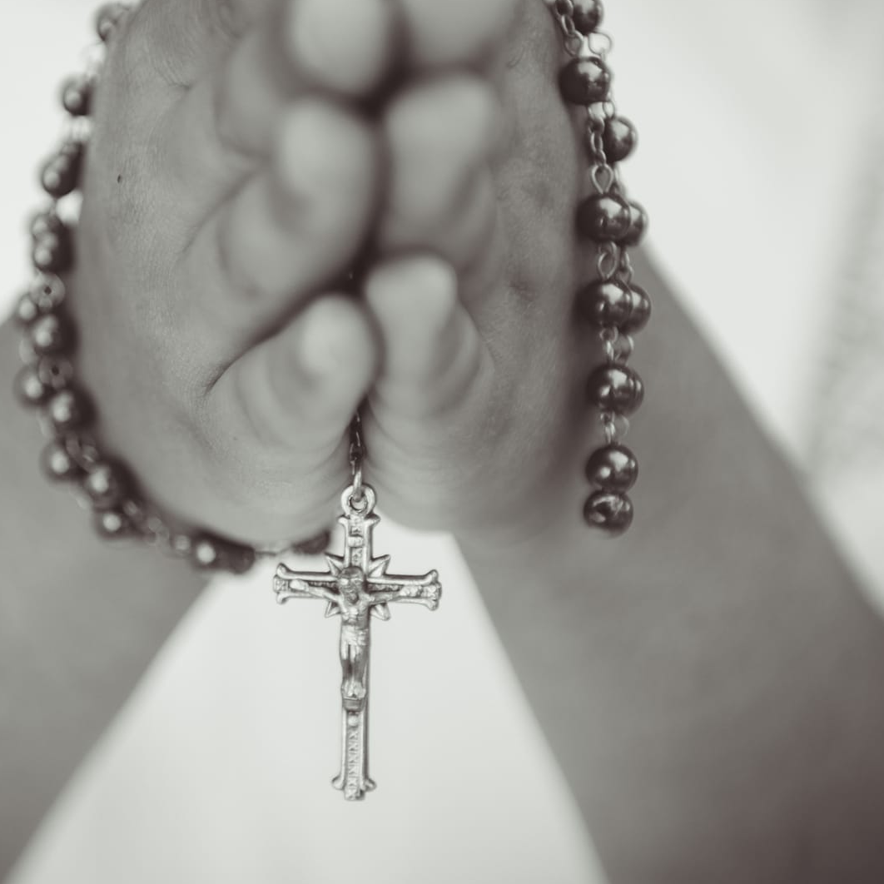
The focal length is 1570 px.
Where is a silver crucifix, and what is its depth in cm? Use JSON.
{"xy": [357, 606], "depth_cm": 20.6}
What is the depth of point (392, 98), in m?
0.159
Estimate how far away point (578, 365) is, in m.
0.199
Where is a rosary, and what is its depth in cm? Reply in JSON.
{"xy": [354, 566], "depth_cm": 20.3}
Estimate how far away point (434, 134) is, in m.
0.154
